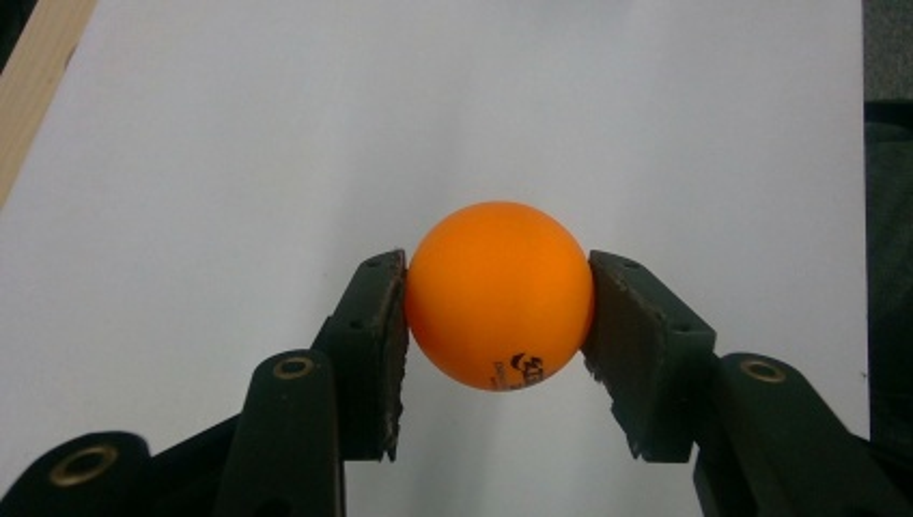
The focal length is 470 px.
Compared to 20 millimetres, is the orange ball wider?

yes

